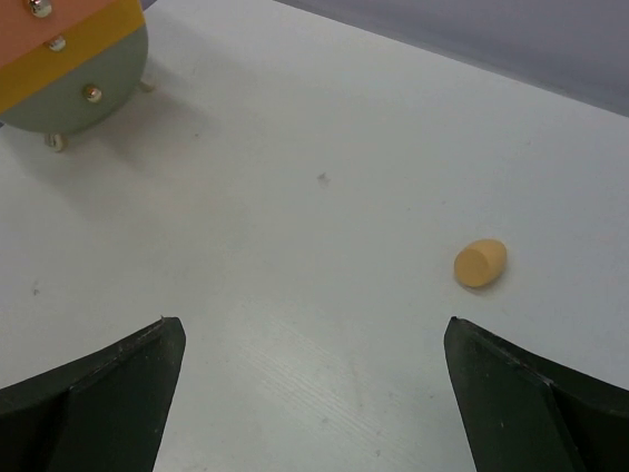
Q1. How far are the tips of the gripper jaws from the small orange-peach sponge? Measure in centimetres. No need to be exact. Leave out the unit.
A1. 30

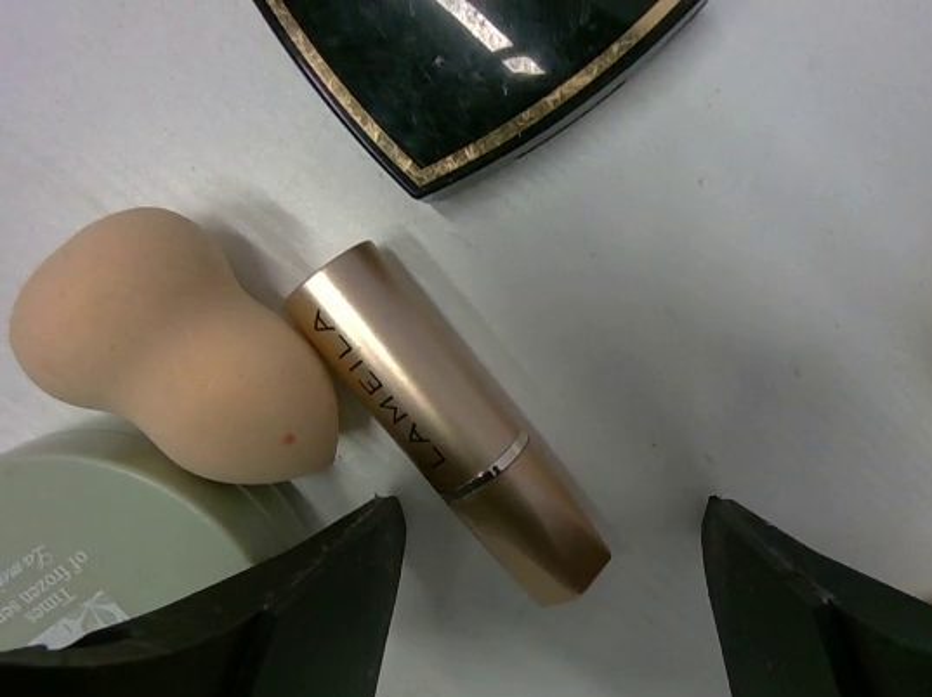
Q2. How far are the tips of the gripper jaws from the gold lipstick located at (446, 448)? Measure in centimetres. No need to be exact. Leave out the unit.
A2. 3

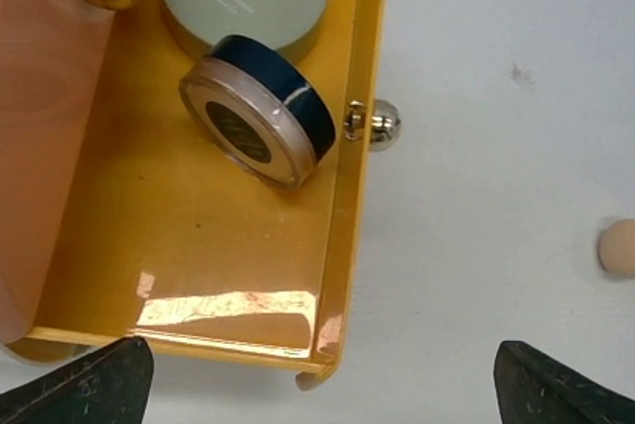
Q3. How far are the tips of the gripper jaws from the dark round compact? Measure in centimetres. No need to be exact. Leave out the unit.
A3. 11

